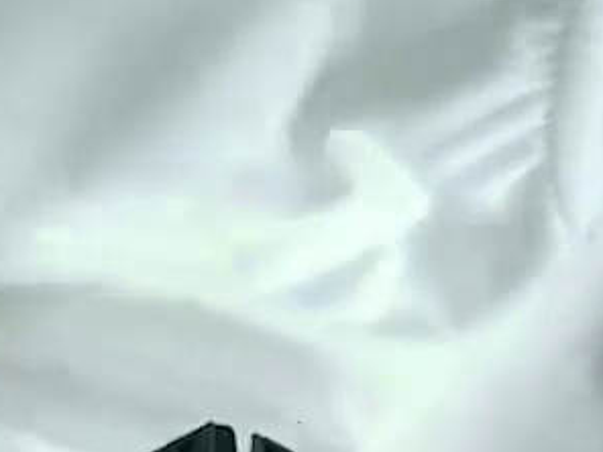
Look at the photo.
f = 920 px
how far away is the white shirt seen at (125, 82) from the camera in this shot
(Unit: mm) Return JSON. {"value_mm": 177}
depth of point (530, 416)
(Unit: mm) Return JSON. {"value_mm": 196}
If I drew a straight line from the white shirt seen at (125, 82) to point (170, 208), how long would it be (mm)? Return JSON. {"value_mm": 25}
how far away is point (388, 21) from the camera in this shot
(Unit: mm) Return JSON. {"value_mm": 172}
